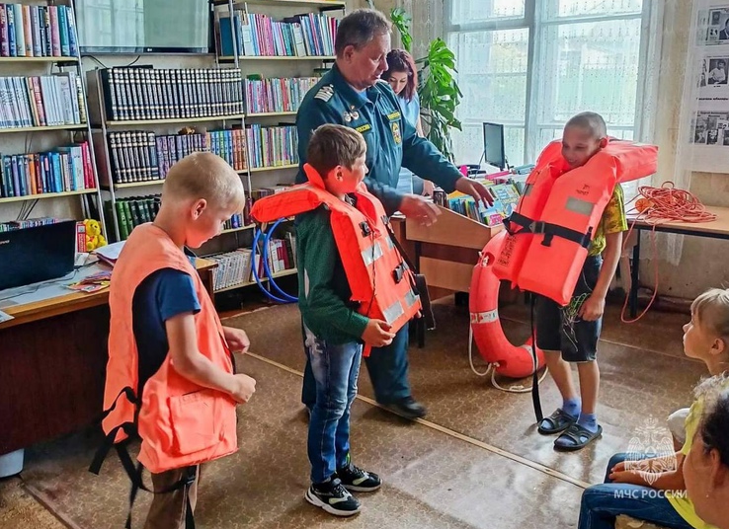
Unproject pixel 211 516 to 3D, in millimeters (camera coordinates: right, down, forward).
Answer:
(-520, 858, 2243)

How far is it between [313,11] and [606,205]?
350 cm

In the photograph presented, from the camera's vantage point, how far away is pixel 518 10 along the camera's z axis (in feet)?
15.7

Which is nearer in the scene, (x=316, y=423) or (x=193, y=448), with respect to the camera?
(x=193, y=448)

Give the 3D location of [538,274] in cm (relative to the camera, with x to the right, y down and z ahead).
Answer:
(65, 4, 245)

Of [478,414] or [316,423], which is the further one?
[478,414]

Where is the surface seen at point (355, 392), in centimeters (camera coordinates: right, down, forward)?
(-3, 45, 231)

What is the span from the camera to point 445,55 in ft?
16.0

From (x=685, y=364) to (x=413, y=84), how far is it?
85.2 inches

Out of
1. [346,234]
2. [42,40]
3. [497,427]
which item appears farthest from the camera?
[42,40]

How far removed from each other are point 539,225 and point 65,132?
296 centimetres

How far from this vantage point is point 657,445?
2029 millimetres

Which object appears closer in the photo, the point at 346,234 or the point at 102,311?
the point at 346,234

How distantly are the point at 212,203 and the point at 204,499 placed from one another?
4.18 feet

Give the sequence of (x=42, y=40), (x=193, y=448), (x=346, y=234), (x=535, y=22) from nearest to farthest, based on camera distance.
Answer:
(x=193, y=448) < (x=346, y=234) < (x=42, y=40) < (x=535, y=22)

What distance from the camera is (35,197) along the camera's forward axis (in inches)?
146

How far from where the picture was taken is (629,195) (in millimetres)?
4496

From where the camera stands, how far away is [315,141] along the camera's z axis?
2.03 meters

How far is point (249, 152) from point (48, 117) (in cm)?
138

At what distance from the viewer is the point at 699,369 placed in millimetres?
3389

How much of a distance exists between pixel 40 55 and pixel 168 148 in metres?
0.93

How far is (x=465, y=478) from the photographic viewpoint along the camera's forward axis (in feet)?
8.01

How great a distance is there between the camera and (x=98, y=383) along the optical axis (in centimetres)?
263
